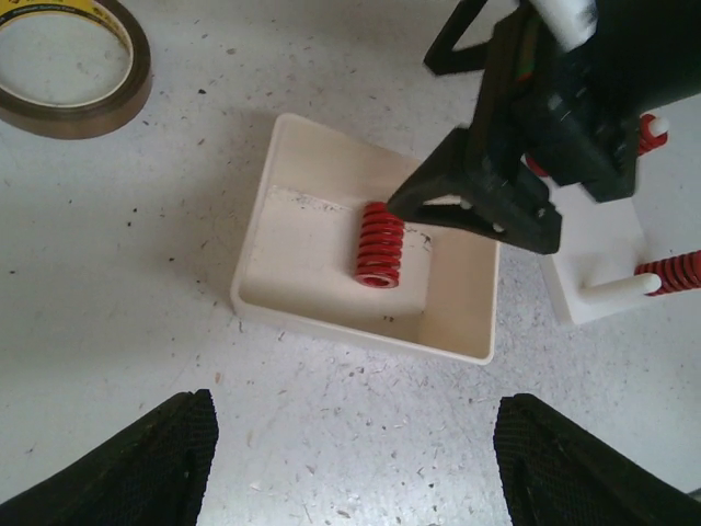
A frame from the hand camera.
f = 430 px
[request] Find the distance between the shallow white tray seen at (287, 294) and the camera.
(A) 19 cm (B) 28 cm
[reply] B
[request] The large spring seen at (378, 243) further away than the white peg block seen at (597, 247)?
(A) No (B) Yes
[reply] A
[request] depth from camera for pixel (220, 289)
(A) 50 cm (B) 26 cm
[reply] B
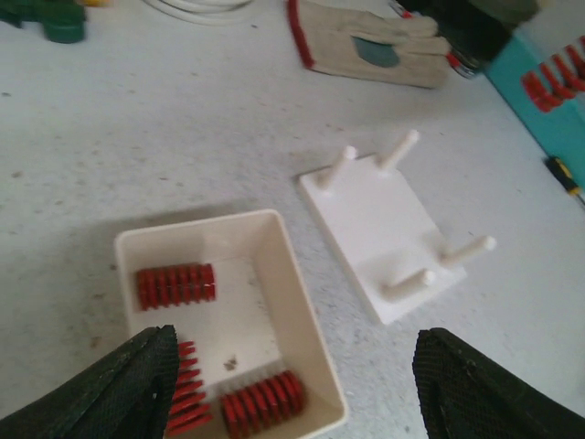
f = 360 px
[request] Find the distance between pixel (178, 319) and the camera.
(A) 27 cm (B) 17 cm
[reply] A
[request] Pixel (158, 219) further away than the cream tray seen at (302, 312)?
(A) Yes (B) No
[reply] A
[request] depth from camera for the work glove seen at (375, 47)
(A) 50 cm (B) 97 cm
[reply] A
